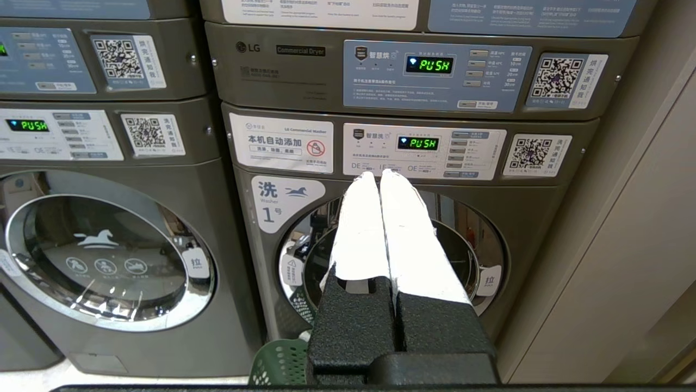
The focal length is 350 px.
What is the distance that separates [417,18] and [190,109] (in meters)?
0.427

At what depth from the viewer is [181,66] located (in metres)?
0.605

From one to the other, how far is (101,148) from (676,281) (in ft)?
4.094

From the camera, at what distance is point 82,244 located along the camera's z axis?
2.783 ft

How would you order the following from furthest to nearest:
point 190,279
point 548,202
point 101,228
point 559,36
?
point 190,279
point 101,228
point 548,202
point 559,36

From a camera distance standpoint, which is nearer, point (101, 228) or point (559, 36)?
point (559, 36)

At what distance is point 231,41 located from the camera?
0.546m

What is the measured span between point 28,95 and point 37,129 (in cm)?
6.6

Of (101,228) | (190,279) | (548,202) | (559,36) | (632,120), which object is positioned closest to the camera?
(559,36)

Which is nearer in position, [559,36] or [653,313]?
[559,36]

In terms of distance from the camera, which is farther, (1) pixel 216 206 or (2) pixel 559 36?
(1) pixel 216 206

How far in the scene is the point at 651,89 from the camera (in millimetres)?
585

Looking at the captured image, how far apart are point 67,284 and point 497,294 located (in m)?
1.117

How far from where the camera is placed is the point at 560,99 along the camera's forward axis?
574mm

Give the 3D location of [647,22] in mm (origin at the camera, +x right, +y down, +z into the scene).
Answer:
(449, -260, 530)

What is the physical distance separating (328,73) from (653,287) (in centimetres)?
87.3

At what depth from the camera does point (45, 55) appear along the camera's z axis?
1.882 feet

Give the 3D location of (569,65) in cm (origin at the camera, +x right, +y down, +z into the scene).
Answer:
(33.8, -20.0, 53.9)

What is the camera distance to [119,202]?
766 millimetres

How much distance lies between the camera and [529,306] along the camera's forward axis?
94.5 centimetres

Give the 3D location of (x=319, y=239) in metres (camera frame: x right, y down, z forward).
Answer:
(-0.064, 0.095, 0.781)

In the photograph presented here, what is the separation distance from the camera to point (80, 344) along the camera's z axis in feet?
3.560

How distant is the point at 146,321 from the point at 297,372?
0.459m
